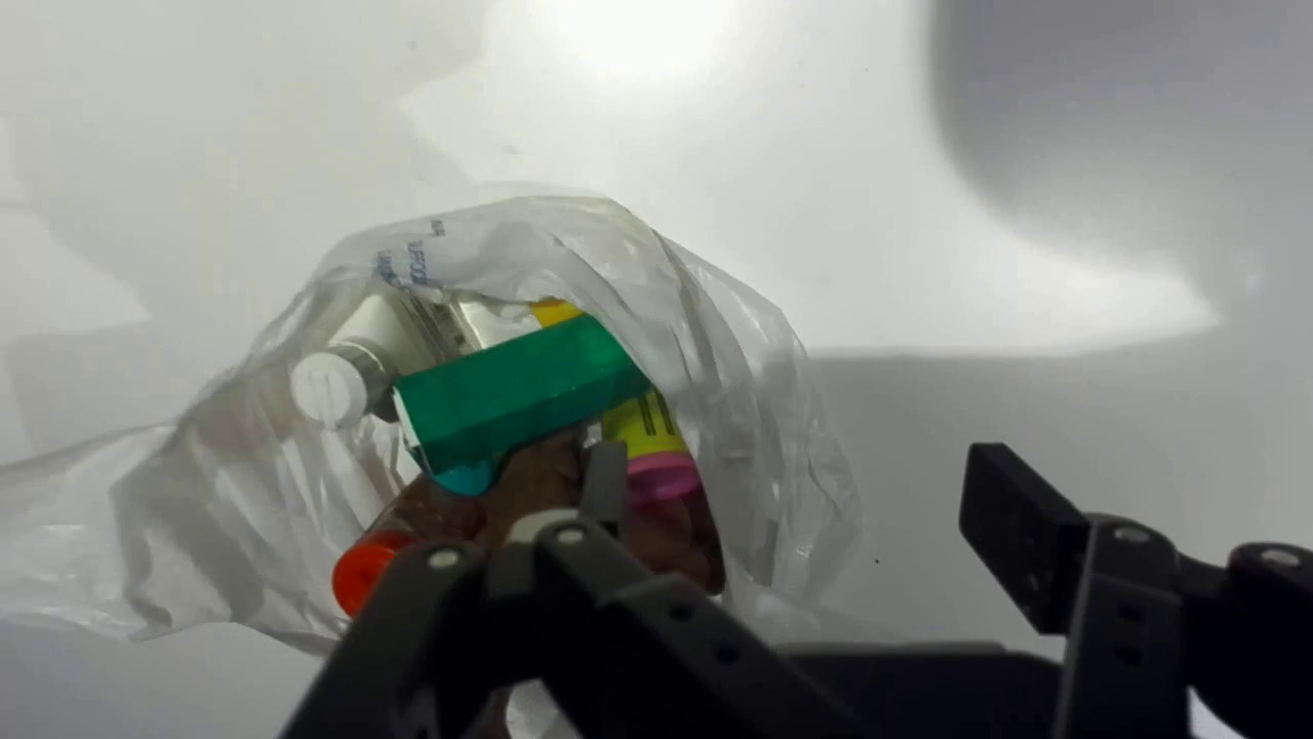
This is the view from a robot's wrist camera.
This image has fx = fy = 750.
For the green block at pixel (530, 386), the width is 4.6cm.
